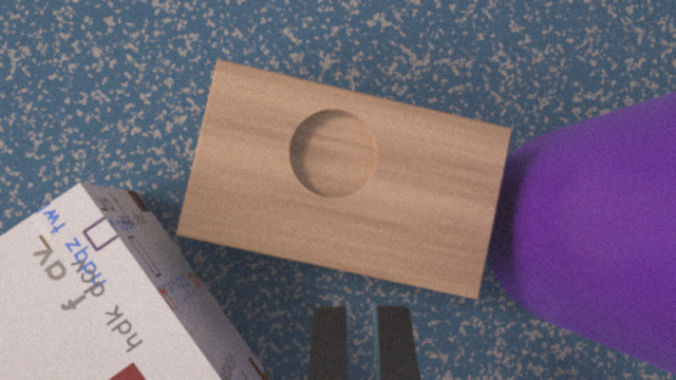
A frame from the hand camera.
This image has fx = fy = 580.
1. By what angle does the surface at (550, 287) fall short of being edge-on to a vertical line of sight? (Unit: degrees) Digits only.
0
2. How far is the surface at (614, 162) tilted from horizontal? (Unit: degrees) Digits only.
90
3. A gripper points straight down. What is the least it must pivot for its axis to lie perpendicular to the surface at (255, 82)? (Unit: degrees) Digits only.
0
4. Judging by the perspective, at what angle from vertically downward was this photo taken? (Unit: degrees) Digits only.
5
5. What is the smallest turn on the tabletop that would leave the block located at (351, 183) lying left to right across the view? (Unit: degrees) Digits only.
12
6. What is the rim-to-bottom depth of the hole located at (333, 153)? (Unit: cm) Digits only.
0.4
